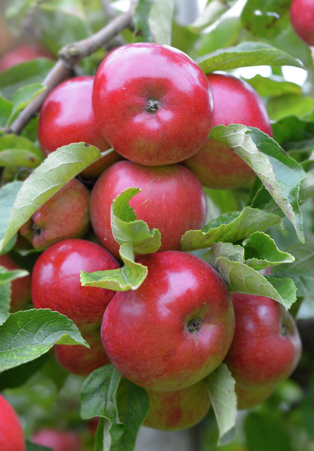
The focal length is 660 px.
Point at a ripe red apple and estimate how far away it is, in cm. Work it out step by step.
Pixel: (170, 324)
Edges: (131, 380), (208, 264)
Size in the image = √((208 - 131)² + (380 - 264)²) = 139 px
Physical size ≈ 7.2 cm
Depth = focal length · physical size / size in the image = 660 · 7.2 / 139 = 34.2 cm
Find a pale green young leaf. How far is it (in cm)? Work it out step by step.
Pixel: (246, 57)
Edges: (196, 60), (297, 60)
Size in the image = 297 - 196 = 101 px
Physical size ≈ 6.2 cm
Depth = focal length · physical size / size in the image = 660 · 6.2 / 101 = 40.5 cm
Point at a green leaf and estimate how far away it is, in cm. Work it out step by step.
Pixel: (267, 167)
Edges: (232, 124), (303, 241)
Size in the image = √((303 - 232)² + (241 - 124)²) = 137 px
Physical size ≈ 7.5 cm
Depth = focal length · physical size / size in the image = 660 · 7.5 / 137 = 36.1 cm
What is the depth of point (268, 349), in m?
0.383
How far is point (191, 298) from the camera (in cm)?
34.0
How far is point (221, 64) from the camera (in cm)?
40.4
